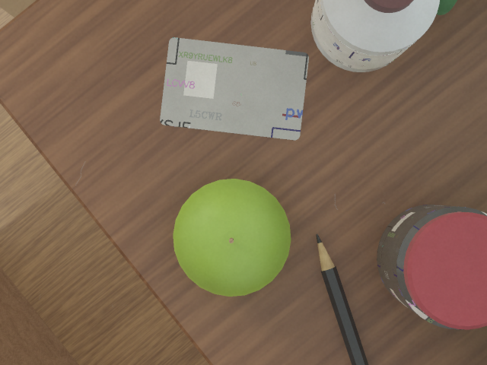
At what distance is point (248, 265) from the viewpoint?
0.540 meters

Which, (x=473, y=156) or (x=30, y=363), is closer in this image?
(x=473, y=156)

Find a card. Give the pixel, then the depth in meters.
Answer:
(234,88), 0.599 meters

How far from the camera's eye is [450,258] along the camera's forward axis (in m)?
0.497

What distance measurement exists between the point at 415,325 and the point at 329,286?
0.059 metres

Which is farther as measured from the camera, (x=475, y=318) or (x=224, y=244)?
(x=224, y=244)

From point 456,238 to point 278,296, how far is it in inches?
5.52

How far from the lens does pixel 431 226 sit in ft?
1.632

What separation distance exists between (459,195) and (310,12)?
0.144m

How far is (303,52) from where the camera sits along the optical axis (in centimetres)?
59.9

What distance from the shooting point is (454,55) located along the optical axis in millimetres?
600

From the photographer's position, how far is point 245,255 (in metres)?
0.538

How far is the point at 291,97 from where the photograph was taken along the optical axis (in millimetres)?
599

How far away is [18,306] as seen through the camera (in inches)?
55.45

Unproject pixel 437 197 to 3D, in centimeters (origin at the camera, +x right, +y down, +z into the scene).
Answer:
(11.8, 0.9, 60.0)

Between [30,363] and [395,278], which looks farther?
[30,363]

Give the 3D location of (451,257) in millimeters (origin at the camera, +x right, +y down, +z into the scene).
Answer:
(105, 38, 497)
